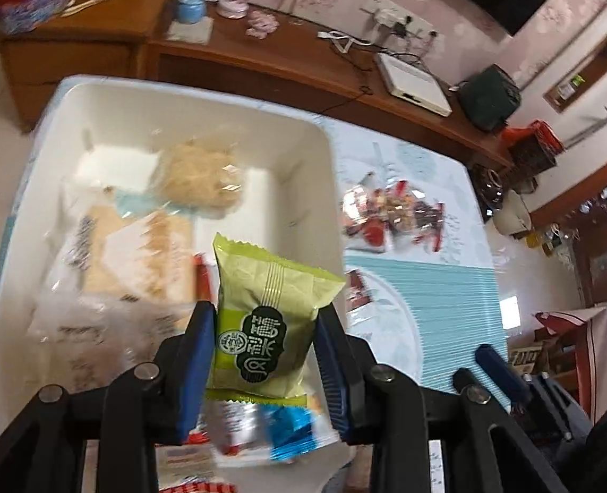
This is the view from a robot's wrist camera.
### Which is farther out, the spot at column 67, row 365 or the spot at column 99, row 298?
It's the spot at column 99, row 298.

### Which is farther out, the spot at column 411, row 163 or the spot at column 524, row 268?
It's the spot at column 524, row 268.

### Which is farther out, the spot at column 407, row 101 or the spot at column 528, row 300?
It's the spot at column 528, row 300.

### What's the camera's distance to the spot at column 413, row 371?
Close to 0.351 m.

